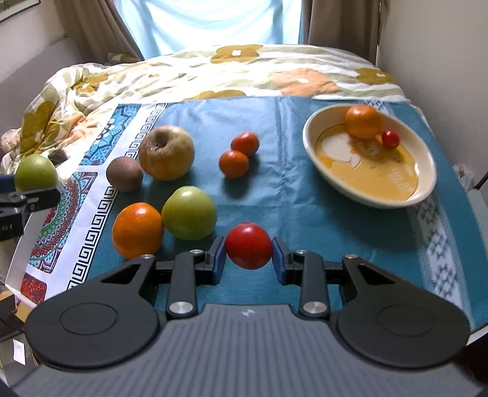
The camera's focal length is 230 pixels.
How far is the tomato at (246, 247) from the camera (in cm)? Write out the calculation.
Actual size ≈ 2.7 cm
Opposite edges: (230, 259), (267, 234)
Apparent size = √((267 − 230)² + (259 − 234)²) = 45 px
Distance from the camera = focal length × actual size ÷ apparent size = 230 × 2.7 ÷ 45 = 13.8 cm
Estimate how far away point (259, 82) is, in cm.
83.5
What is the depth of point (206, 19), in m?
1.25
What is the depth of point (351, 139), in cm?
31.8
